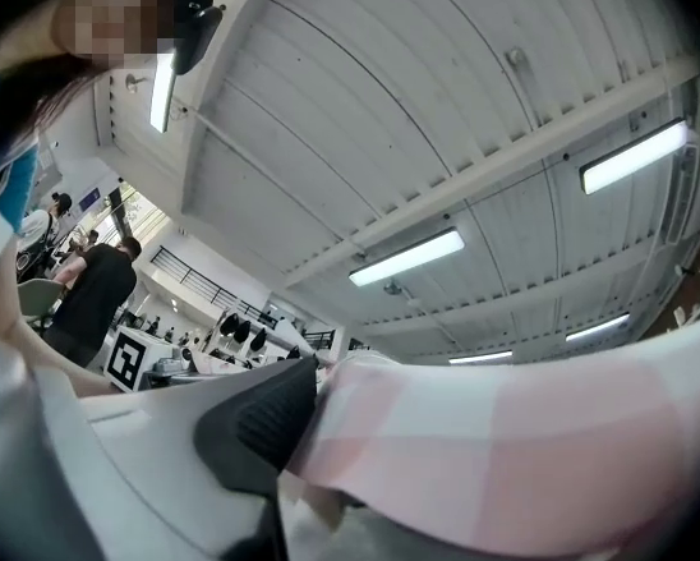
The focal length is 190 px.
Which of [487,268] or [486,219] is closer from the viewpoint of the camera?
[486,219]

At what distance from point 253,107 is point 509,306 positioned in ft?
12.12

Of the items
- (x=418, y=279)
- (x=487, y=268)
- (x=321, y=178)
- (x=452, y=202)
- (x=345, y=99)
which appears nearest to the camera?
(x=345, y=99)

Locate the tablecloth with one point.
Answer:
[520, 451]

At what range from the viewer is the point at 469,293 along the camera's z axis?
2.48 m

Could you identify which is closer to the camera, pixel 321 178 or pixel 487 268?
pixel 321 178

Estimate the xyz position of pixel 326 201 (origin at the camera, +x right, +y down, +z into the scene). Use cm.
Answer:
(-22.7, -78.8, 181.2)

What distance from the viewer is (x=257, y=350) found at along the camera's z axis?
2074 mm

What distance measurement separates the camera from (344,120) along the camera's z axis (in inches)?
46.24

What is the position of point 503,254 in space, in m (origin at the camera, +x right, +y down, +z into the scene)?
(1.689, -0.254, 1.832)

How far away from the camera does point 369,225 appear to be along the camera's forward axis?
6.320 feet

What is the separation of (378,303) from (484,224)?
6.539ft

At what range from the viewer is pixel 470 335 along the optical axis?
3.43 meters

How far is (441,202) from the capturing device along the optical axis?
4.485ft

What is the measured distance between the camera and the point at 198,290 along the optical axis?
20.783 ft

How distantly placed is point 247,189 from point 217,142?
597 mm

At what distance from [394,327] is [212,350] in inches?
114.92

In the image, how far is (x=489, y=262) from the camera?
196.7 centimetres
